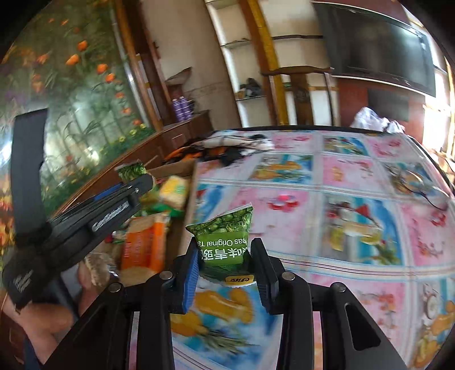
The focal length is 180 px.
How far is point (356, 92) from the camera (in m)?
0.944
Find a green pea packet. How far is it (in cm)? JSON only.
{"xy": [227, 227], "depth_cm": 11.3}
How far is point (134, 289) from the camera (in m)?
0.068
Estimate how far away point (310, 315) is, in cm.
4.9
